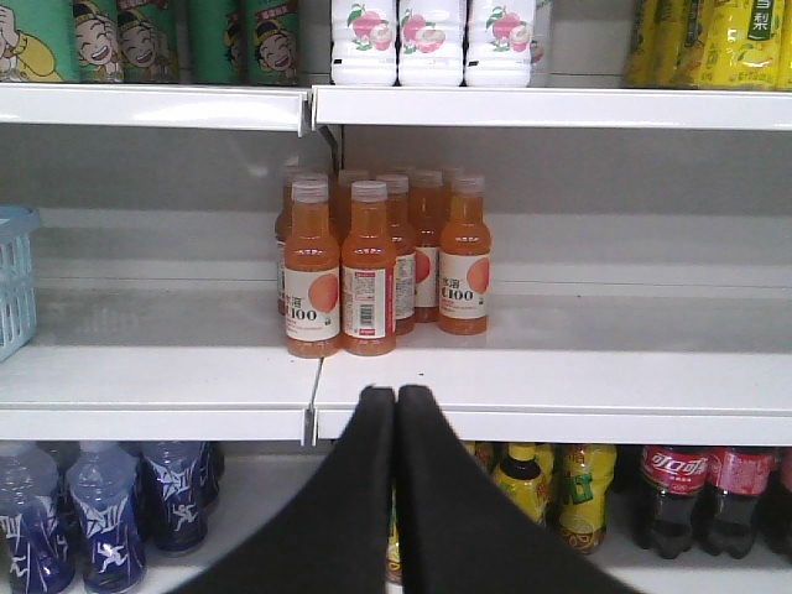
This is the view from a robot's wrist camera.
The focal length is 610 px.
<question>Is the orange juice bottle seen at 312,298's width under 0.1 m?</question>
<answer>yes</answer>
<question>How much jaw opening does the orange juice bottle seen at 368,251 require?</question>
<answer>It measures about 0.057 m.</answer>
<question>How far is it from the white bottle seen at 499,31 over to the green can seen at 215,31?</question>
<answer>I get 0.367 m.</answer>
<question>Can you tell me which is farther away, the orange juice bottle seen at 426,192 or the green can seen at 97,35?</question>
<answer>The orange juice bottle is farther.</answer>
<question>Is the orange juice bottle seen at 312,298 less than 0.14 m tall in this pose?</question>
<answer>no</answer>
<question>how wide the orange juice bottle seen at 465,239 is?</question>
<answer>Just about 0.060 m.</answer>
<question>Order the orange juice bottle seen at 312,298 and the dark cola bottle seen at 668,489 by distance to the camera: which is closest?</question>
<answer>The orange juice bottle is closer.</answer>
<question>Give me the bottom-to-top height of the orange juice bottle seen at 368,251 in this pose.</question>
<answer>It's 0.187 m tall.</answer>
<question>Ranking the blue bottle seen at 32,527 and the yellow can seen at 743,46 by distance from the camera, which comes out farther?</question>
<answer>The blue bottle, I'd say.</answer>
